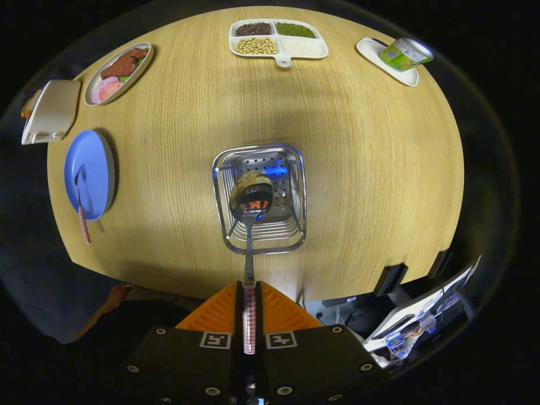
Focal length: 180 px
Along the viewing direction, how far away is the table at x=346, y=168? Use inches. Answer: I'd estimate 9.8 in.
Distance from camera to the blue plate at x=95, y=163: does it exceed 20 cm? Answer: yes
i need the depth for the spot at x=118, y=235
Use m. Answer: Looks like 0.287 m.
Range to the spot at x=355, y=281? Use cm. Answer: It's roughly 30.1 cm from the lens.
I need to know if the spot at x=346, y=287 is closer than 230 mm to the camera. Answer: no
